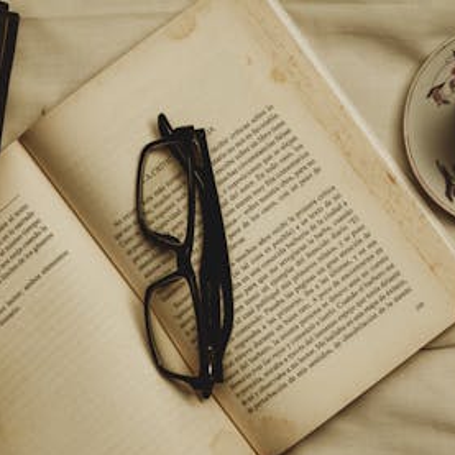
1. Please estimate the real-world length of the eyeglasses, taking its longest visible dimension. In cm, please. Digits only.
15.1
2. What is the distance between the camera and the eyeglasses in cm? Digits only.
64.0
